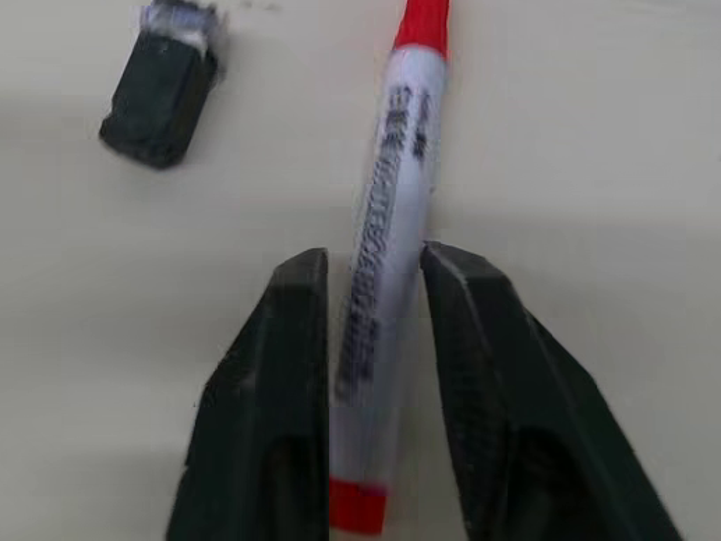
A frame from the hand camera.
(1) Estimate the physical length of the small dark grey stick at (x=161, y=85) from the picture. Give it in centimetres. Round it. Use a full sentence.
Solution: The physical length of the small dark grey stick at (x=161, y=85) comes to roughly 4 centimetres.
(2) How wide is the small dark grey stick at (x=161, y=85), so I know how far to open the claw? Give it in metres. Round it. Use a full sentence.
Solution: The small dark grey stick at (x=161, y=85) measures 0.02 metres across.
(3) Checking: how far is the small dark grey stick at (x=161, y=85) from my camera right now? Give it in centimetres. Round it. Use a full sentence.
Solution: The z-distance from the camera to the small dark grey stick at (x=161, y=85) is 12 centimetres.
